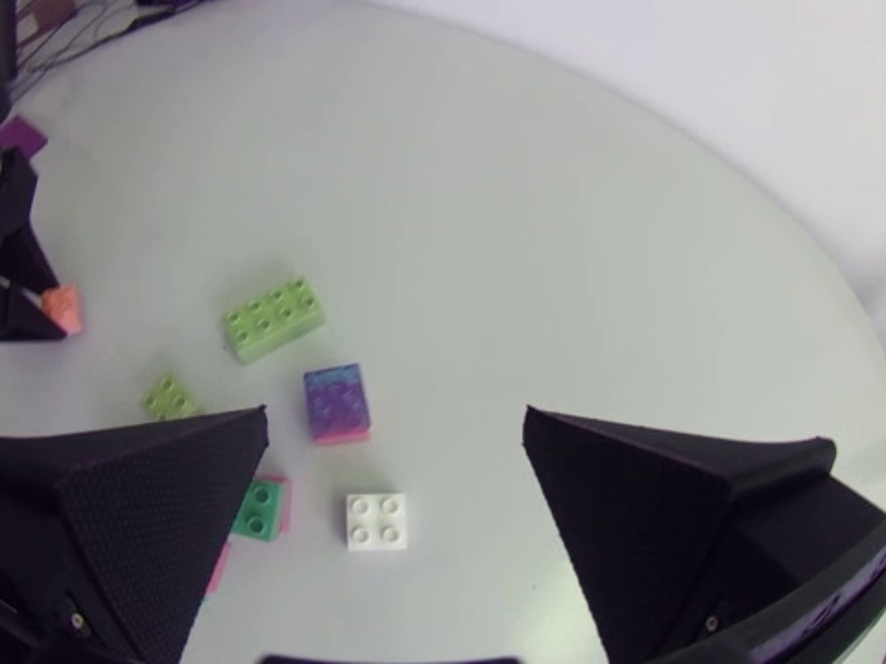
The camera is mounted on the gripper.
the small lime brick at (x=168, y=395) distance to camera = 22.9 centimetres.
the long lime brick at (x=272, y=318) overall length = 6.4 centimetres.
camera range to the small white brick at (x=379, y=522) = 20.3 centimetres.
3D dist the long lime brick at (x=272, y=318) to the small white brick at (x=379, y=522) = 14.2 centimetres.
